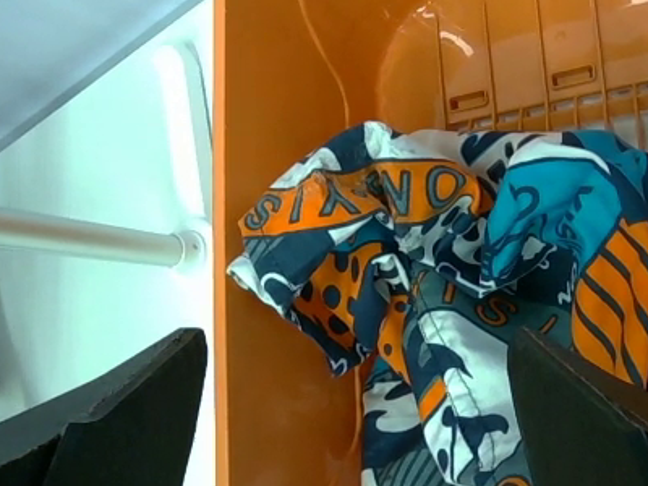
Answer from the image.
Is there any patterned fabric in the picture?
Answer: Yes, there is a crumpled piece of patterned fabric.
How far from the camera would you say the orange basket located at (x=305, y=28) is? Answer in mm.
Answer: 362mm
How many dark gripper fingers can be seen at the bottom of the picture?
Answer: There are two dark gripper fingers.
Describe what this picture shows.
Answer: A crumpled, colourful patterned cloth lies in an orange plastic basket, with two dark gripper fingers at the bottom and a white surface with a pale bar on the left.
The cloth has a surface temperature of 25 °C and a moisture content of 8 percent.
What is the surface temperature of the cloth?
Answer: The cloth's surface temperature is 25 °C.
